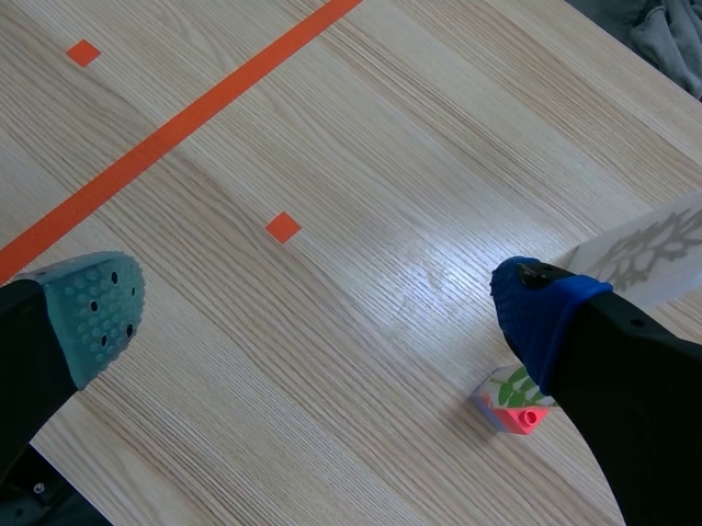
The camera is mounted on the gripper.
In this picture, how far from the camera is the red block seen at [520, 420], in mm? 263
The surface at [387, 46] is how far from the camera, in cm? 39.1
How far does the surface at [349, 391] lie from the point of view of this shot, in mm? 299
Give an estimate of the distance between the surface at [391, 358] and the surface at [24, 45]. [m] 0.376
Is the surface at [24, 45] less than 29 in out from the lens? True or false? True
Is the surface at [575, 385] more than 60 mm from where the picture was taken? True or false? True
